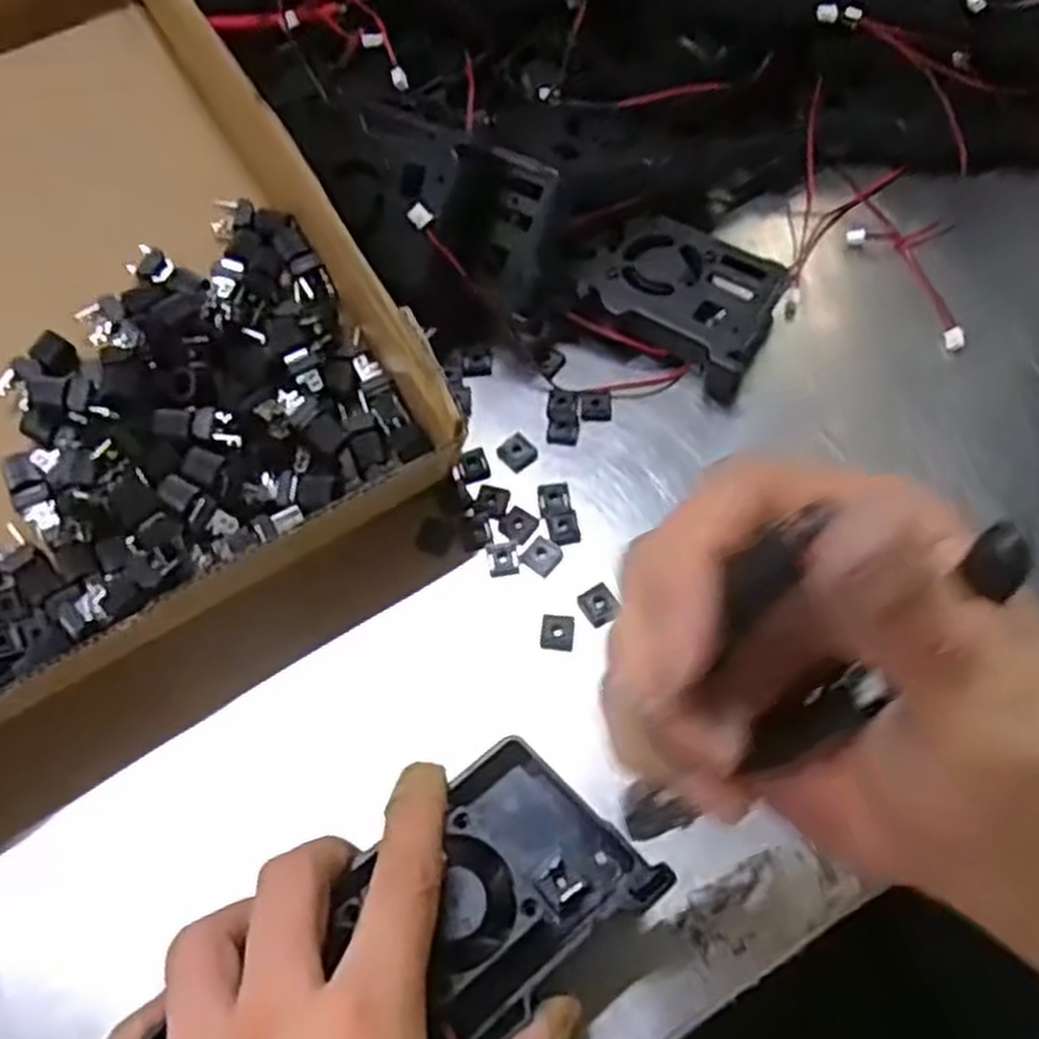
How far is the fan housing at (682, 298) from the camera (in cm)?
40.1
